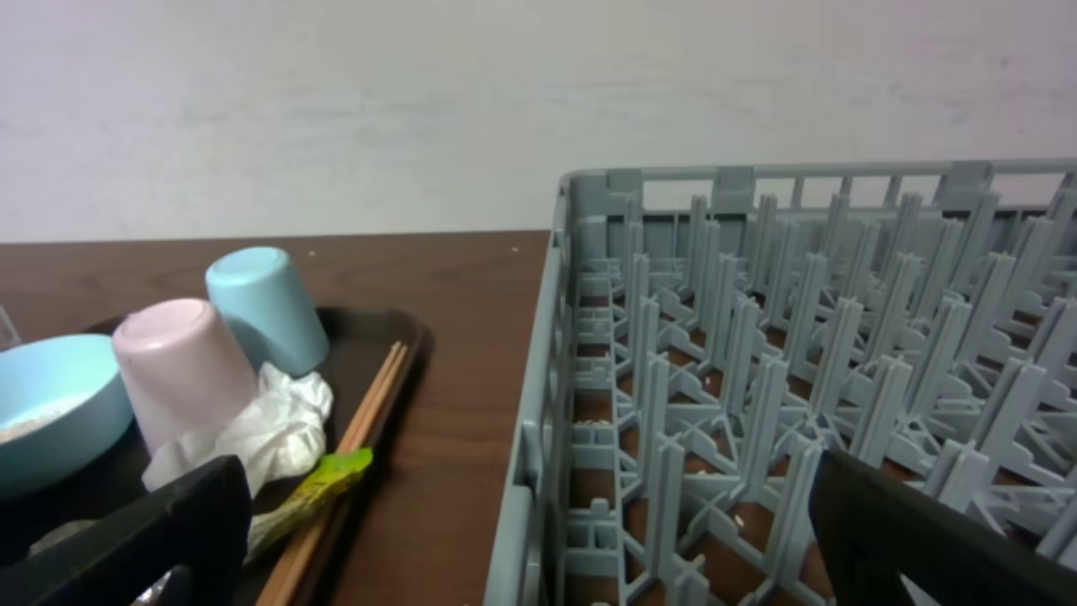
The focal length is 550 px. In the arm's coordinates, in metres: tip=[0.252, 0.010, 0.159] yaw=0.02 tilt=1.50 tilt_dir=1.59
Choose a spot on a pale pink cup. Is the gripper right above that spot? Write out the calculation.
Pale pink cup: pixel (185, 367)
Spot straight below the gripper: below the picture
Offset right in the picture ~ -0.205 m
Offset up in the picture ~ 0.184 m
Picture right, in the arm's axes = (cos(yaw), sin(yaw)) = (cos(0.02), sin(0.02)) = (1.000, 0.020)
Picture up, in the arm's axes = (-sin(yaw), cos(yaw)) = (-0.020, 1.000)
Move = offset right * picture right + offset up * picture up = -0.205 * (1.000, 0.020) + 0.184 * (-0.020, 1.000) = (-0.209, 0.180) m
Target = tip + move = (0.252, 0.010) + (-0.209, 0.180) = (0.043, 0.190) m
Distance to move = sqrt((-0.209)**2 + 0.180**2) = 0.276 m
Lined up (within 0.02 m)? 0.276 >= 0.02, so no
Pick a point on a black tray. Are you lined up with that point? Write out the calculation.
Black tray: pixel (103, 487)
Spot straight below the gripper: below the picture
Offset right in the picture ~ -0.270 m
Offset up in the picture ~ 0.161 m
Picture right, in the arm's axes = (cos(yaw), sin(yaw)) = (cos(0.02), sin(0.02)) = (1.000, 0.020)
Picture up, in the arm's axes = (-sin(yaw), cos(yaw)) = (-0.020, 1.000)
Move = offset right * picture right + offset up * picture up = -0.270 * (1.000, 0.020) + 0.161 * (-0.020, 1.000) = (-0.273, 0.156) m
Target = tip + move = (0.252, 0.010) + (-0.273, 0.156) = (-0.021, 0.166) m
Distance to move = sqrt((-0.273)**2 + 0.156**2) = 0.314 m
Lined up (within 0.02 m)? 0.314 >= 0.02, so no
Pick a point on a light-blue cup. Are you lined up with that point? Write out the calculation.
Light-blue cup: pixel (259, 297)
Spot straight below the gripper: below the picture
Offset right in the picture ~ -0.194 m
Offset up in the picture ~ 0.259 m
Picture right, in the arm's axes = (cos(yaw), sin(yaw)) = (cos(0.02), sin(0.02)) = (1.000, 0.020)
Picture up, in the arm's axes = (-sin(yaw), cos(yaw)) = (-0.020, 1.000)
Move = offset right * picture right + offset up * picture up = -0.194 * (1.000, 0.020) + 0.259 * (-0.020, 1.000) = (-0.199, 0.255) m
Target = tip + move = (0.252, 0.010) + (-0.199, 0.255) = (0.053, 0.265) m
Distance to move = sqrt((-0.199)**2 + 0.255**2) = 0.323 m
Lined up (within 0.02 m)? 0.323 >= 0.02, so no
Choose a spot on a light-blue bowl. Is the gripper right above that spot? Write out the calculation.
Light-blue bowl: pixel (58, 371)
Spot straight below the gripper: below the picture
Offset right in the picture ~ -0.344 m
Offset up in the picture ~ 0.241 m
Picture right, in the arm's axes = (cos(yaw), sin(yaw)) = (cos(0.02), sin(0.02)) = (1.000, 0.020)
Picture up, in the arm's axes = (-sin(yaw), cos(yaw)) = (-0.020, 1.000)
Move = offset right * picture right + offset up * picture up = -0.344 * (1.000, 0.020) + 0.241 * (-0.020, 1.000) = (-0.349, 0.234) m
Target = tip + move = (0.252, 0.010) + (-0.349, 0.234) = (-0.097, 0.244) m
Distance to move = sqrt((-0.349)**2 + 0.234**2) = 0.420 m
Lined up (within 0.02 m)? 0.420 >= 0.02, so no
